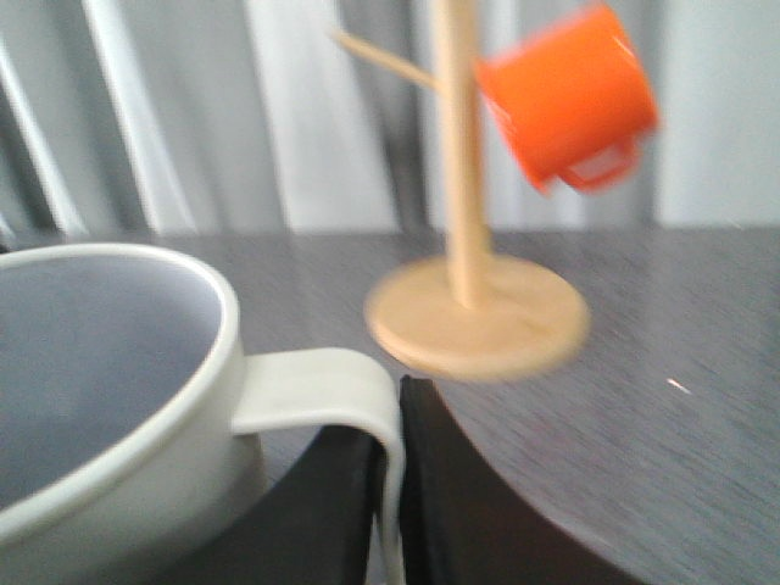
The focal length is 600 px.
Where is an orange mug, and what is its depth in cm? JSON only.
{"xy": [569, 96], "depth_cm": 28.3}
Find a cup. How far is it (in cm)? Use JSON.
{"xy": [137, 405], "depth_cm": 12.5}
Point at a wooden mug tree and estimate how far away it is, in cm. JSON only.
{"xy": [472, 313], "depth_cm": 35.9}
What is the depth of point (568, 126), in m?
0.286
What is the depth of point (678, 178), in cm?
45.7
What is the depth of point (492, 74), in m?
0.301
